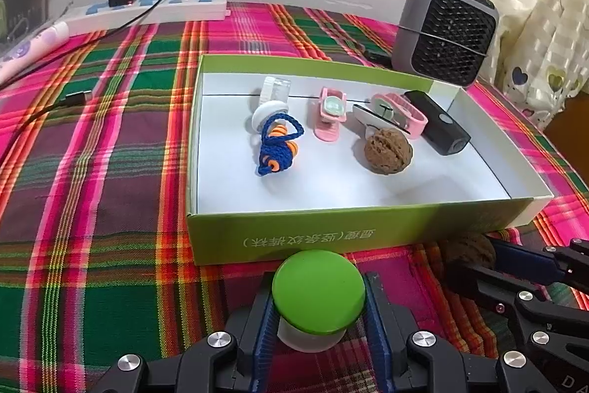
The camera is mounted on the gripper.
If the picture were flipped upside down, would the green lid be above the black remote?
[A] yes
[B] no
[A]
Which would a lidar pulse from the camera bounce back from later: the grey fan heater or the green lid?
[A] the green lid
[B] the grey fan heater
[B]
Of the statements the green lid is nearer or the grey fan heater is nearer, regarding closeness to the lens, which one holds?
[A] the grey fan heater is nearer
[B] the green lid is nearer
[B]
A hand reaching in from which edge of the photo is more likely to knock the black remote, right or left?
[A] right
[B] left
[A]
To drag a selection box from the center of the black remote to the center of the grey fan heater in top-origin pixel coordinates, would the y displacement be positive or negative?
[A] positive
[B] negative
[B]
